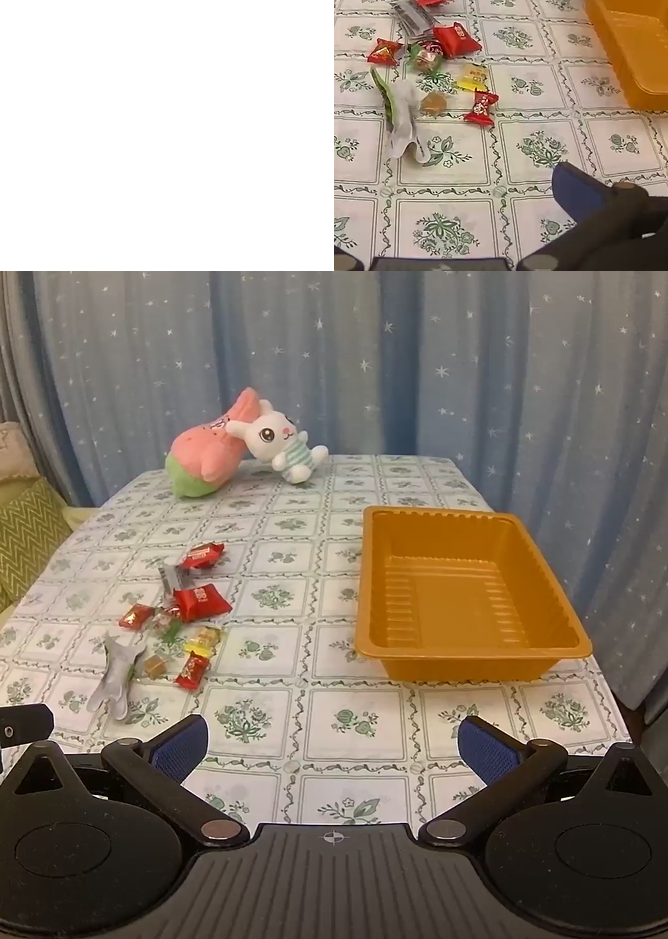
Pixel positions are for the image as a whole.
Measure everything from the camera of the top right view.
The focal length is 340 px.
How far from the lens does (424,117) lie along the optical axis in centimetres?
35.0

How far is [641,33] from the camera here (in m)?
0.525

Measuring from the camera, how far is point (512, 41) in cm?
44.7

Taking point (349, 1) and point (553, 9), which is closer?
point (349, 1)

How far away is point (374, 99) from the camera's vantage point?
1.143ft

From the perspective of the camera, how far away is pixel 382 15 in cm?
43.3

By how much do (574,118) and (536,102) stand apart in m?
0.046

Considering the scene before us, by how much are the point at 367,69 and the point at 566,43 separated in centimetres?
27.0

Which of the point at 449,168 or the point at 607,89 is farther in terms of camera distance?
the point at 607,89

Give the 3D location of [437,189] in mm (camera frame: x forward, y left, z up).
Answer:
(307, 56, -50)

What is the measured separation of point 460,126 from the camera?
353 mm

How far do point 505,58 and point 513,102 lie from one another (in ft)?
0.239

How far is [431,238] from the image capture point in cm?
28.0

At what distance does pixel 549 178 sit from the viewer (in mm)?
336

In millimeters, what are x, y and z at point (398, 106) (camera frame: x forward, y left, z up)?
(323, 98, 27)

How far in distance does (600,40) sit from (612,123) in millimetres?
153

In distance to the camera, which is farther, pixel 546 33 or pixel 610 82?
pixel 546 33
